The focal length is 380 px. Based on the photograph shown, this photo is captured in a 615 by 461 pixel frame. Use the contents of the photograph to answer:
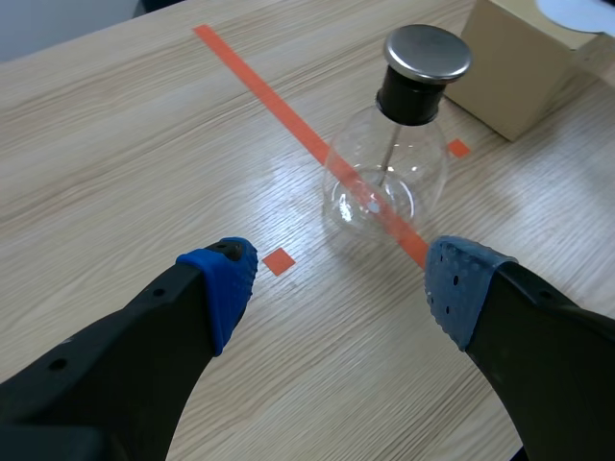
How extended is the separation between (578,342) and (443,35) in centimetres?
19.6

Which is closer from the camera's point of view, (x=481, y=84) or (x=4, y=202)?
(x=4, y=202)

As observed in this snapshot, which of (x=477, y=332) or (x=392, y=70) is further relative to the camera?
(x=392, y=70)

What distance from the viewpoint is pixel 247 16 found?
462 millimetres

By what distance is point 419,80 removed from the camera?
0.646 ft

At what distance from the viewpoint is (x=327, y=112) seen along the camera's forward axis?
0.388m

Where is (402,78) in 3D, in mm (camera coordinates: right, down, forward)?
(51, -89, 207)

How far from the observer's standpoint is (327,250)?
1.025 ft

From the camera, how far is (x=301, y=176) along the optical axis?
34.8cm

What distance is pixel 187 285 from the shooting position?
3.78 inches

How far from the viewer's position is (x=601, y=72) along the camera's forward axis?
407mm

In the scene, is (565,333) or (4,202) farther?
(4,202)

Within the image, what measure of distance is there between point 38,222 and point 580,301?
450 millimetres

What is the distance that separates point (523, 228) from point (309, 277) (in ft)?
0.637

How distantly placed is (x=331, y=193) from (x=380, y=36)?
0.242m

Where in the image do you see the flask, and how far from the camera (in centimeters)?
[384,183], 26.4 centimeters

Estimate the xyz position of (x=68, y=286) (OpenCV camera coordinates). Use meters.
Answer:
(-0.187, 0.038, 0.290)

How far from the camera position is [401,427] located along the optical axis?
0.823 ft
